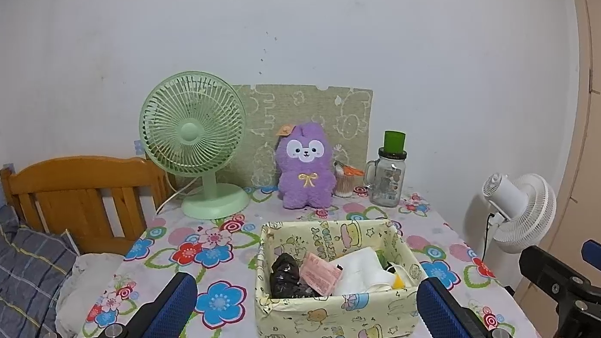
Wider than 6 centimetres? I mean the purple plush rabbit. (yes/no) yes
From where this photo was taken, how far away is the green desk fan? about 44.0 centimetres
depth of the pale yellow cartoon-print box about 26.3 centimetres
